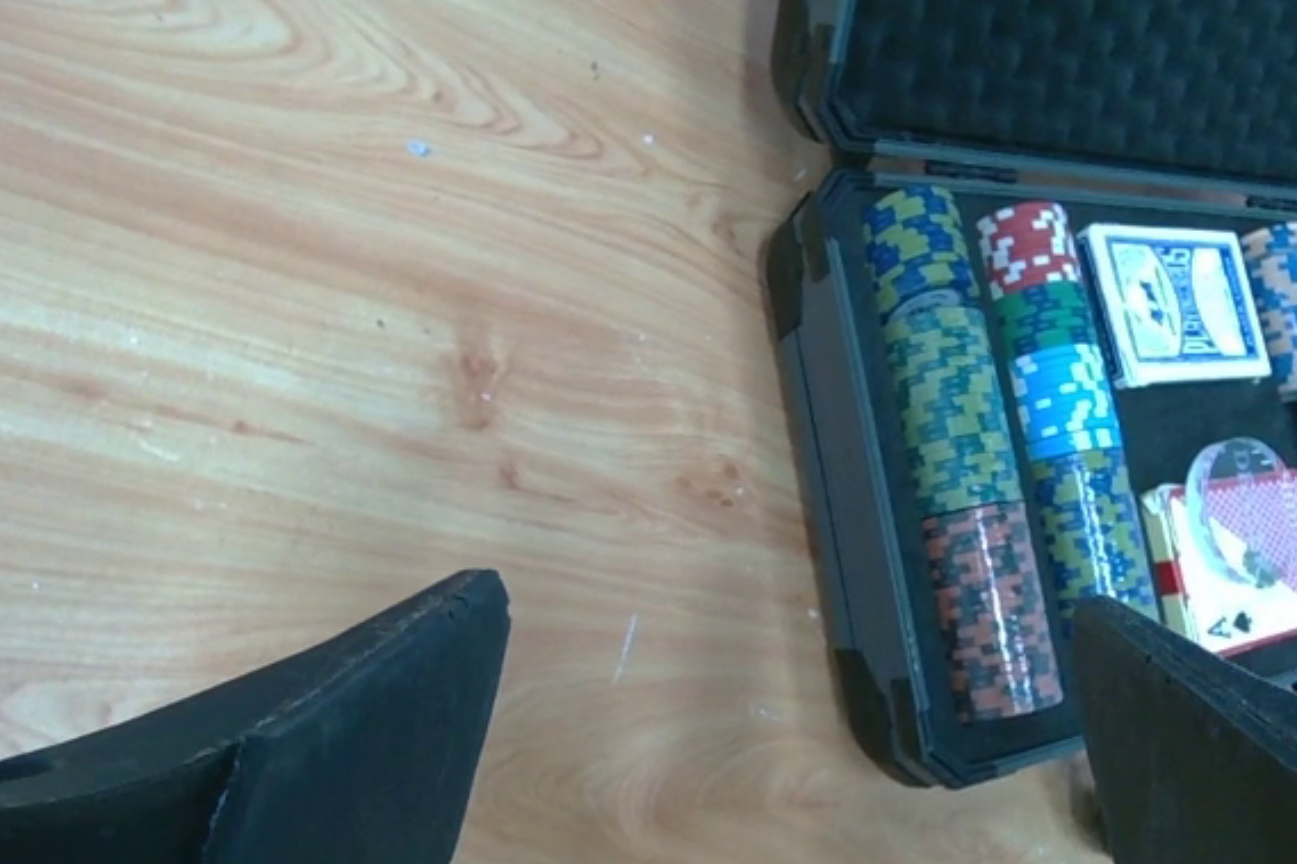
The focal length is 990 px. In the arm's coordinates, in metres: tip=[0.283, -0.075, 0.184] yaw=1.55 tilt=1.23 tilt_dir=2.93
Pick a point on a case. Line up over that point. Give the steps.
Case: at (1083, 67)
Where the gripper would land: (511, 696)
Error right in the picture ~ 0.183 m
Error up in the picture ~ 0.253 m
Picture right, in the arm's axes = (cos(yaw), sin(yaw)) = (cos(1.55), sin(1.55)) = (0.021, 1.000)
Picture up, in the arm's axes = (-sin(yaw), cos(yaw)) = (-1.000, 0.021)
Move = error right * picture right + error up * picture up = 0.183 * (0.021, 1.000) + 0.253 * (-1.000, 0.021) = (-0.249, 0.188) m
New position = tip + move = (0.283, -0.075) + (-0.249, 0.188) = (0.034, 0.113) m
Length of the move = sqrt((-0.249)**2 + 0.188**2) = 0.312 m
Lined up to begin with (within 0.02 m)? 0.312 >= 0.02, so no
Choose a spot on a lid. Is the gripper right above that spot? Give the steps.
Lid: at (1179, 55)
Where the gripper would land: (511, 696)
Error right in the picture ~ 0.232 m
Error up in the picture ~ 0.274 m
Picture right, in the arm's axes = (cos(yaw), sin(yaw)) = (cos(1.55), sin(1.55)) = (0.021, 1.000)
Picture up, in the arm's axes = (-sin(yaw), cos(yaw)) = (-1.000, 0.021)
Move = error right * picture right + error up * picture up = 0.232 * (0.021, 1.000) + 0.274 * (-1.000, 0.021) = (-0.269, 0.238) m
New position = tip + move = (0.283, -0.075) + (-0.269, 0.238) = (0.014, 0.163) m
Length of the move = sqrt((-0.269)**2 + 0.238**2) = 0.359 m
Lined up (within 0.02 m)? 0.359 >= 0.02, so no
